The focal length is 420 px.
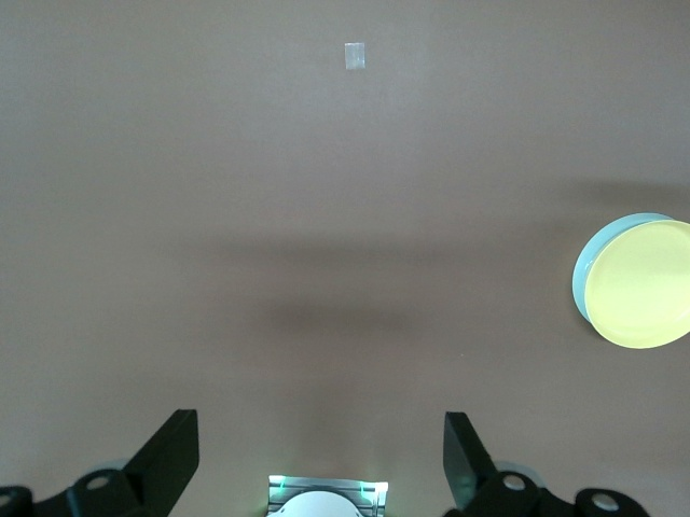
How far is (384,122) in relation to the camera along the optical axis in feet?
1.75

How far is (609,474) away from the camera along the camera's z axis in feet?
2.24

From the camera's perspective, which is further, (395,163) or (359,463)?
(359,463)

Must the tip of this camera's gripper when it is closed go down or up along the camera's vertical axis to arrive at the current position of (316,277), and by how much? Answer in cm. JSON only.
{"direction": "up", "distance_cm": 4.2}

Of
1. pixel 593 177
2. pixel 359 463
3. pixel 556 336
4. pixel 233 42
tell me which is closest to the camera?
pixel 233 42

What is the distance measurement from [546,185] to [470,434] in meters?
0.51

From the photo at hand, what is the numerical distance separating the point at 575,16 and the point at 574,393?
0.53 meters

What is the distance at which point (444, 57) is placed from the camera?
515 mm

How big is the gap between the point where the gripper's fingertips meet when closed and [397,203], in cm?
43.0

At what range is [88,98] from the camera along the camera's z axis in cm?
52.4

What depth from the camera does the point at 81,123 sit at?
20.95 inches

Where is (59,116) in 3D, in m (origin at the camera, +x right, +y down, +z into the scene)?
(-0.369, -0.187, 0.530)

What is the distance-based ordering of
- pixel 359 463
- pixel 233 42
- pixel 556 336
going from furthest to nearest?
pixel 359 463 > pixel 556 336 > pixel 233 42

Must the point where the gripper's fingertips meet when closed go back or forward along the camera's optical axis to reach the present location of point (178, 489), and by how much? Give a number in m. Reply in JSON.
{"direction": "back", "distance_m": 0.032}

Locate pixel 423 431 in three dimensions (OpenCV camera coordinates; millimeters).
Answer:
(118, 266, 658)

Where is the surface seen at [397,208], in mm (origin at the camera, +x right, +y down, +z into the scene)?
(66, -74, 565)

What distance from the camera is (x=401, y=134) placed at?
0.54 metres

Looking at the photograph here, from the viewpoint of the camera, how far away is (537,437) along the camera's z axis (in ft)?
2.18

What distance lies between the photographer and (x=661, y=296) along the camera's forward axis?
1.945 ft

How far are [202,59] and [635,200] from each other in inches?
23.60

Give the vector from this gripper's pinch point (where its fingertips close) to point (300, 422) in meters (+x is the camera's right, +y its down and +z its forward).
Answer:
(-0.065, 0.188, 0.488)

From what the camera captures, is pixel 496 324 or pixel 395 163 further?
pixel 496 324

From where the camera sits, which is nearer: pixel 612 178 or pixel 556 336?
pixel 612 178

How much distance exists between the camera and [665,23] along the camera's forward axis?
50.7 cm

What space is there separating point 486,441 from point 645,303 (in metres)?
0.31

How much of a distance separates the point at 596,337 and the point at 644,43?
39.8 cm

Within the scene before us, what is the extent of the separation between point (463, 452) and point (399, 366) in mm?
517
